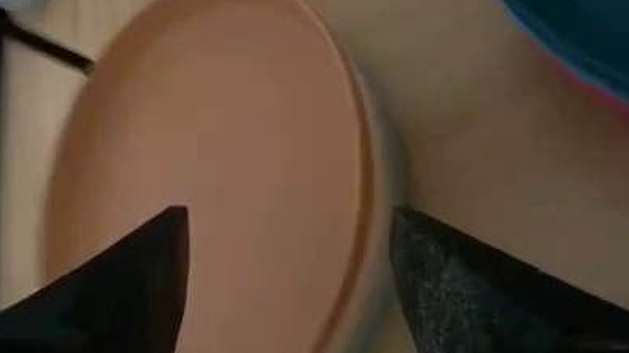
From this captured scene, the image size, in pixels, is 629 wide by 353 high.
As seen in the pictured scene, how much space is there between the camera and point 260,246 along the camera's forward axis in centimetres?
20.4

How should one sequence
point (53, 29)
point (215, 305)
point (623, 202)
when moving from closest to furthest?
1. point (623, 202)
2. point (215, 305)
3. point (53, 29)

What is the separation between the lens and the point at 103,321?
0.059m

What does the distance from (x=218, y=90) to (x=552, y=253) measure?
14.6 cm

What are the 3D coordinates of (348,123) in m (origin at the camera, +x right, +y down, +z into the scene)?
(0.011, -0.018, 0.180)

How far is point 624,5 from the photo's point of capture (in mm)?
132

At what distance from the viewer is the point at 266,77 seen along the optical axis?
212mm

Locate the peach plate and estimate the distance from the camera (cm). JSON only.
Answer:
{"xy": [218, 190], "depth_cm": 22.5}

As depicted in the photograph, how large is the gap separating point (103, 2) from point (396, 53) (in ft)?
1.063

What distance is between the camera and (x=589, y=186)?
0.530 feet

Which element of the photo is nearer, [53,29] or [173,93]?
[173,93]

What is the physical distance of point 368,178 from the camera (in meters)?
0.161

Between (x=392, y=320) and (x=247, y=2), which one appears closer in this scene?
(x=392, y=320)

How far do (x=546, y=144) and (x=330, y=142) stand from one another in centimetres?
6.8

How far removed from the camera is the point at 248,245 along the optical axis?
0.208 meters

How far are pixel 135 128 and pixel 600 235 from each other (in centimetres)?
20.4

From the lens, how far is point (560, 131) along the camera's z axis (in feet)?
0.555

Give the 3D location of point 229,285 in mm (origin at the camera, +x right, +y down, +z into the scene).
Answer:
(-34, 43, 208)
